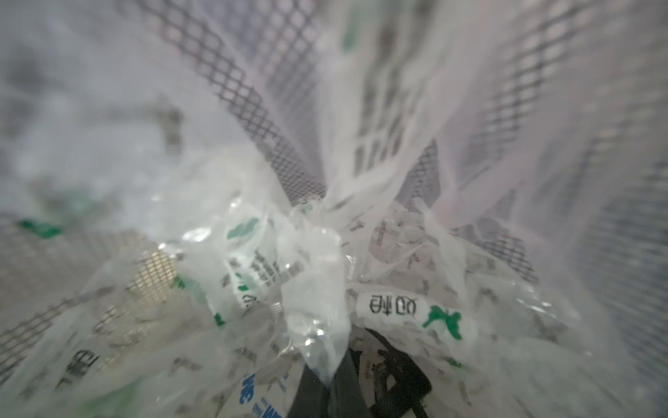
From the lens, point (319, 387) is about 6.5 centimeters away.
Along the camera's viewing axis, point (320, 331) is 7.9 centimeters out.
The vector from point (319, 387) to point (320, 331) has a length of 1.6 centimeters.
